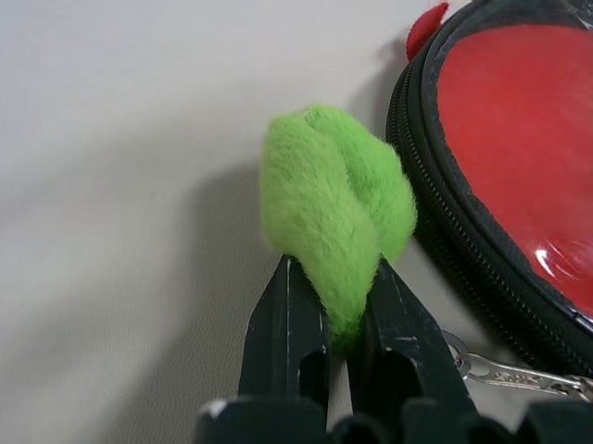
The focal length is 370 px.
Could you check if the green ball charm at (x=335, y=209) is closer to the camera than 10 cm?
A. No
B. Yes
B

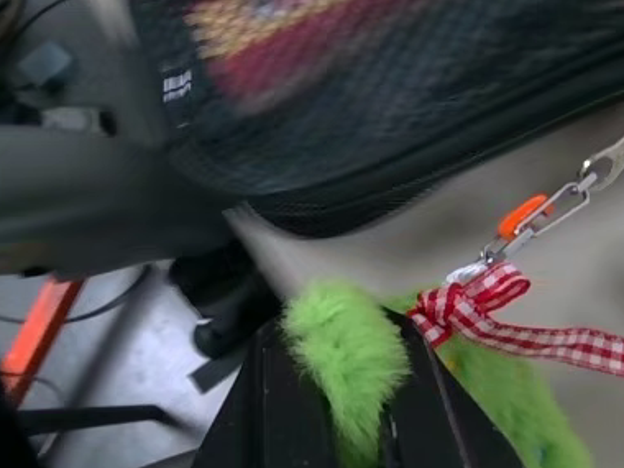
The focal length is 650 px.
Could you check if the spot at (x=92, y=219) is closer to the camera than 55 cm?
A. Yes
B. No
A

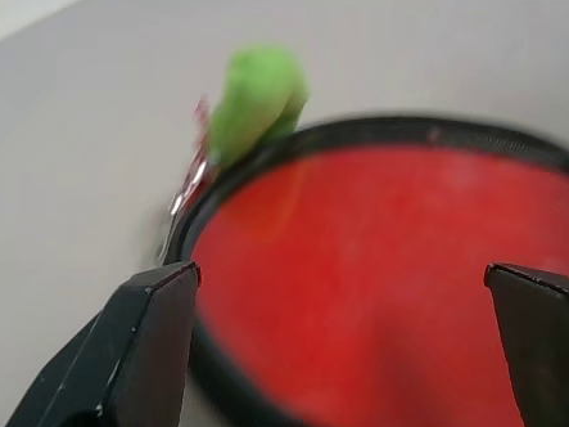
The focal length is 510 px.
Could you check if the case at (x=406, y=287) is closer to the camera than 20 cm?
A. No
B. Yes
B

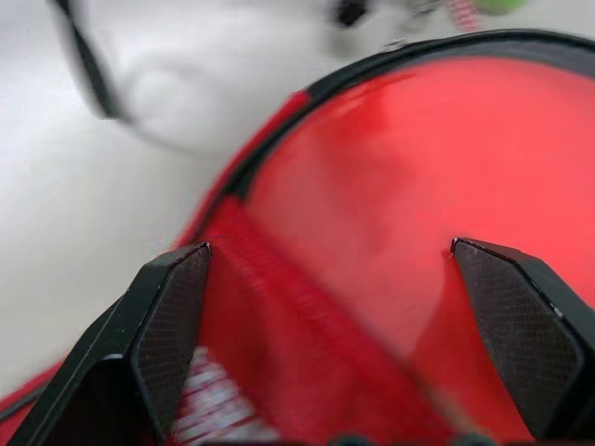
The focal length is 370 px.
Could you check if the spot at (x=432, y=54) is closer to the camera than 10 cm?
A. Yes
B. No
B

